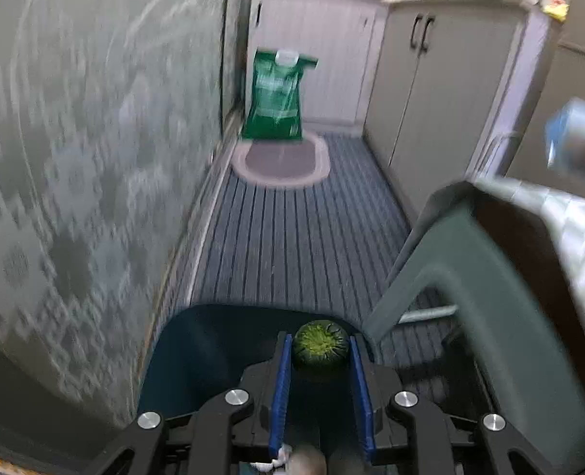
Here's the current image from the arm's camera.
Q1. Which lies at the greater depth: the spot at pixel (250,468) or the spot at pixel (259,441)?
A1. Given the spot at pixel (250,468) and the spot at pixel (259,441), the farther one from the lens is the spot at pixel (250,468).

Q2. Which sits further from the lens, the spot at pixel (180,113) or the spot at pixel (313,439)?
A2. In terms of distance to the camera, between the spot at pixel (313,439) and the spot at pixel (180,113) the larger belongs to the spot at pixel (180,113).

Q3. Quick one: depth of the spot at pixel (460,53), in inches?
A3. The camera sees the spot at pixel (460,53) at a depth of 21.6 in.

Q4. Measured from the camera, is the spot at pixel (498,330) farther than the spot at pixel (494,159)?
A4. no

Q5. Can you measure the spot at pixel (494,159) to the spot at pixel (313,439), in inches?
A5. Between the spot at pixel (494,159) and the spot at pixel (313,439), the distance is 26.2 in.

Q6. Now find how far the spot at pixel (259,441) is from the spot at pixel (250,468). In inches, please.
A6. The distance from the spot at pixel (250,468) to the spot at pixel (259,441) is 17.5 in.

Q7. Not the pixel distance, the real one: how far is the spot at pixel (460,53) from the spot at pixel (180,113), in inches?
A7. The direct distance between the spot at pixel (460,53) and the spot at pixel (180,113) works out to 26.1 in.

